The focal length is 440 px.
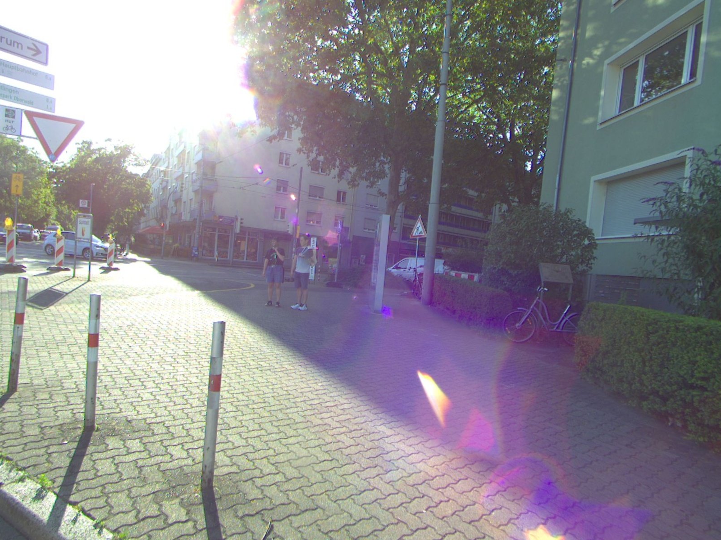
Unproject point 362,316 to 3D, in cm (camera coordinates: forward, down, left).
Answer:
(1052, 106, -2)

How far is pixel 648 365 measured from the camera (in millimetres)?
4768

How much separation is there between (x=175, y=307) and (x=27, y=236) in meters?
54.5

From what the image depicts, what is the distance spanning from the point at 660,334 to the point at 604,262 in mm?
7331

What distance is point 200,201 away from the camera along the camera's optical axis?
39.4 meters

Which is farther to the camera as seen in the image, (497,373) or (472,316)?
(472,316)

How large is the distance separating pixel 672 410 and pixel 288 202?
44.2 metres

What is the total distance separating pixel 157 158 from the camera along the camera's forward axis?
235ft

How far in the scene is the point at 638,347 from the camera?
16.0 ft

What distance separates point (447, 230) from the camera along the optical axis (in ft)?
202

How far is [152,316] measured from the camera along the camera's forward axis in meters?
7.95

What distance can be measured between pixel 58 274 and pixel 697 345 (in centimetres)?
1687

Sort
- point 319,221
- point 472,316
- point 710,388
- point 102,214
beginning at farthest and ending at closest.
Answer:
point 319,221 → point 102,214 → point 472,316 → point 710,388

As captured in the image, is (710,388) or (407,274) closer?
(710,388)

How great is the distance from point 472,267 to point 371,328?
258 inches

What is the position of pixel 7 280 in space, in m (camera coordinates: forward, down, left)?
(10.82, 0.26, 8.93)

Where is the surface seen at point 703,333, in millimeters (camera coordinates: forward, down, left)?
(4119, 548, -3062)

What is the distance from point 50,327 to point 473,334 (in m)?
7.69

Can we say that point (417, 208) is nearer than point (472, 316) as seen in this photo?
No

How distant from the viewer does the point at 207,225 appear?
4193cm

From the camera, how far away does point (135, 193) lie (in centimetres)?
3936

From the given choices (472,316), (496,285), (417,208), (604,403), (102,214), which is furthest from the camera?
(102,214)

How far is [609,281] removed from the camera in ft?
29.7
